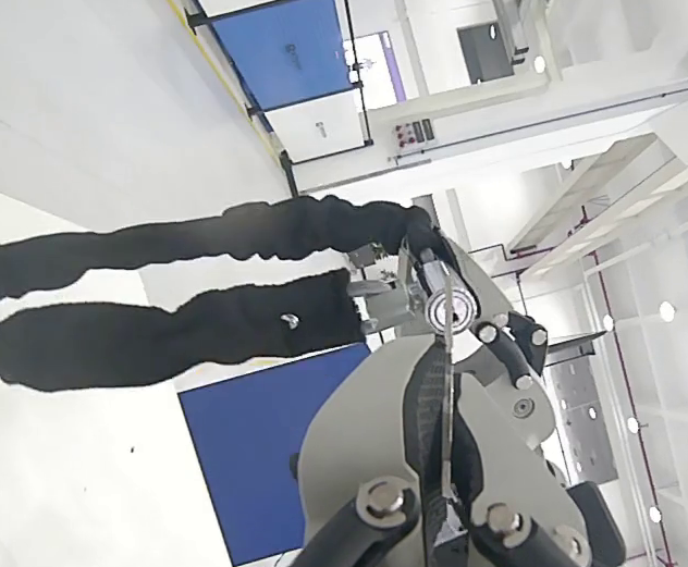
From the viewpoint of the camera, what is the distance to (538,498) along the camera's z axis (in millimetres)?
85

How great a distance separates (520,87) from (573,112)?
1.447 ft

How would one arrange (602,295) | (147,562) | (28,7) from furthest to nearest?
(602,295) → (28,7) → (147,562)

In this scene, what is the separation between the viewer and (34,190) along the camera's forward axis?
171.9 cm

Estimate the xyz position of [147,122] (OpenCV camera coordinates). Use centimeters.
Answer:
(-88.7, -72.4, 275.5)

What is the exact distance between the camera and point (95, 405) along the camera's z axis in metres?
0.52

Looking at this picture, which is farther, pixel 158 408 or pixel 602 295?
pixel 602 295

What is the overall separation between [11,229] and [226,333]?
1.258ft

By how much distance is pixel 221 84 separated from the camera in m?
4.35

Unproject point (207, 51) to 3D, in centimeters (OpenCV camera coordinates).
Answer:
(-90.7, -156.1, 409.4)

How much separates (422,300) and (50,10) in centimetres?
244.2

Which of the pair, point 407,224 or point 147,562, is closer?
point 407,224

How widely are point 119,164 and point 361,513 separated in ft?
8.03

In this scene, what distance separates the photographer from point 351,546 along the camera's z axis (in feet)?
0.25

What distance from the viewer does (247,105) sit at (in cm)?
486.9

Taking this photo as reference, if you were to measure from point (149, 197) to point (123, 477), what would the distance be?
6.996 feet

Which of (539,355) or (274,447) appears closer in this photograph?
(539,355)

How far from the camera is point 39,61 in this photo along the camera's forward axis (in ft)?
6.55

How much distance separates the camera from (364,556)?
0.07m

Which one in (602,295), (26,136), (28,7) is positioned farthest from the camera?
(602,295)

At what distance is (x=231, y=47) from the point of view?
4.21m

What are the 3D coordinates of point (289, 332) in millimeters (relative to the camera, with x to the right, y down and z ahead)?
(-20, 18, 201)

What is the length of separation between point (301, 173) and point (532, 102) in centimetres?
217.3
